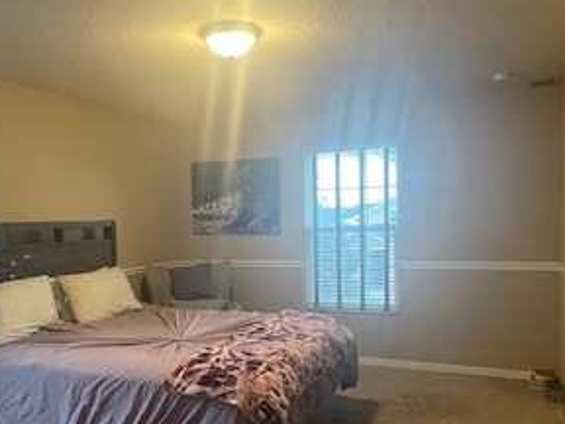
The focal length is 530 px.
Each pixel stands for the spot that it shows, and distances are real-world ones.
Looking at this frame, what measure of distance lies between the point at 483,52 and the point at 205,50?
168cm

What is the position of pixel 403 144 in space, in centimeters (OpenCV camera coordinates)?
(104, -57, 476)

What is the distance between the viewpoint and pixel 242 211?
539 cm

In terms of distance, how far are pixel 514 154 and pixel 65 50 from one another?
338 centimetres

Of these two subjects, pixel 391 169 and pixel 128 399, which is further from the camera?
pixel 391 169

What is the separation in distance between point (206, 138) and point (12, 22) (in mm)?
2955

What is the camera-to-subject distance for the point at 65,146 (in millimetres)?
4226

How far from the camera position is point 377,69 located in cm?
374

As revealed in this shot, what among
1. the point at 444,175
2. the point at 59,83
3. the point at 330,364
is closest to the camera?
the point at 330,364

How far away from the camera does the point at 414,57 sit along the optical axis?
3.46 m

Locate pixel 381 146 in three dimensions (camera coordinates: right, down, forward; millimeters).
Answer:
(871, -564, 4849)

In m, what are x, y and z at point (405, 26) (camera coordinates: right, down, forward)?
(0.63, -0.95, 2.89)

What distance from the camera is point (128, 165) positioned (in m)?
4.93

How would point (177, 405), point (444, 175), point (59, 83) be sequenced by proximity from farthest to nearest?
point (444, 175) → point (59, 83) → point (177, 405)

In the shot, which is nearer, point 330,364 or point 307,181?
point 330,364

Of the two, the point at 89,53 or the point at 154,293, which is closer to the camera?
the point at 89,53

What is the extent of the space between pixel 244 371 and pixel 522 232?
2969 mm

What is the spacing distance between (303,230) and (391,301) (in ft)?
3.48

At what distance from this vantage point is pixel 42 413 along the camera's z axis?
2.54 metres

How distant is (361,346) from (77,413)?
9.83ft

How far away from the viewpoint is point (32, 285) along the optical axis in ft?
11.0

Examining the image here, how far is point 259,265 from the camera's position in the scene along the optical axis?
5.32 meters

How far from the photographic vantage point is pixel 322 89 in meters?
4.23
